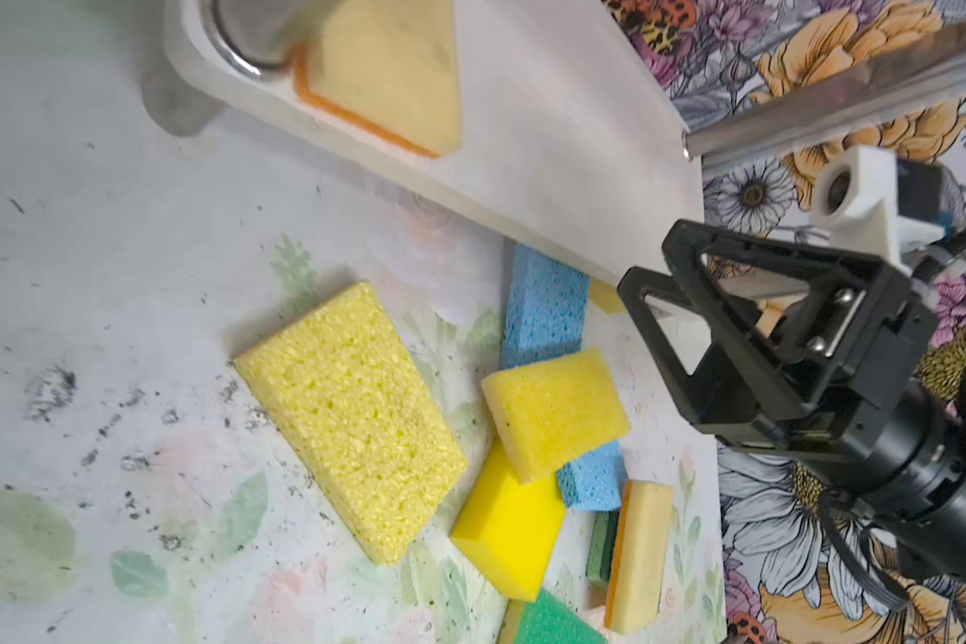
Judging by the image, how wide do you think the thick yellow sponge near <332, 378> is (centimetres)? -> I'd put it at 7.5 centimetres.
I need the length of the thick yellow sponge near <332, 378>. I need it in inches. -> I make the thick yellow sponge near <332, 378> about 4.7 inches.
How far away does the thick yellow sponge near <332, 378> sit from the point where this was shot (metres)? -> Estimated at 0.251 metres.
